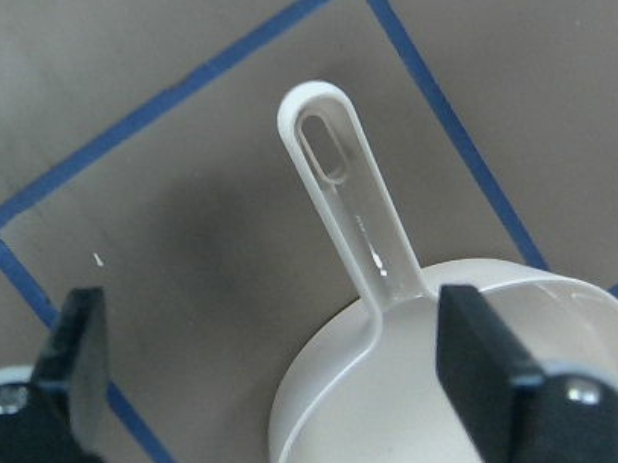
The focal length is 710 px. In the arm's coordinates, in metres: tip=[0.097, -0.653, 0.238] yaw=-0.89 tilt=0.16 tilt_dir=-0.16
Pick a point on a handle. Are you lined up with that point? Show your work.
Handle: at (341, 175)
Where the gripper would land: (203, 160)
Gap right in the picture ~ 0.075 m
Gap up in the picture ~ -0.011 m
Picture right, in the arm's axes = (cos(yaw), sin(yaw)) = (cos(-0.89), sin(-0.89)) = (0.629, -0.777)
Picture up, in the arm's axes = (-sin(yaw), cos(yaw)) = (0.777, 0.629)
Move = gap right * picture right + gap up * picture up = 0.075 * (0.629, -0.777) + (-0.011) * (0.777, 0.629) = (0.039, -0.065) m
Goal = tip + move = (0.097, -0.653) + (0.039, -0.065) = (0.136, -0.718) m
Length of the move = sqrt(0.039**2 + (-0.065)**2) = 0.076 m
Lined up (within 0.02 m)? 0.076 >= 0.02, so no
